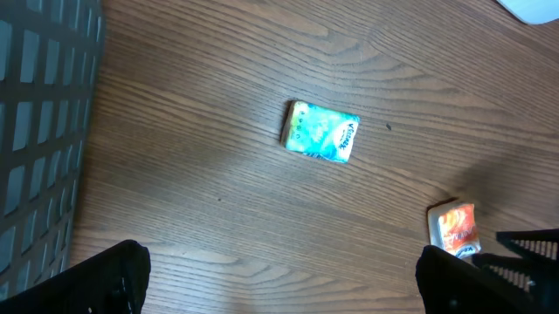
Input: How far in the gripper's pointing direction does the green-and-teal packet lie beyond the fingertips (centimetres)?
Output: 21.0
Input: Is the green-and-teal packet found on the right side of the jaws from the camera's view?
Output: Yes
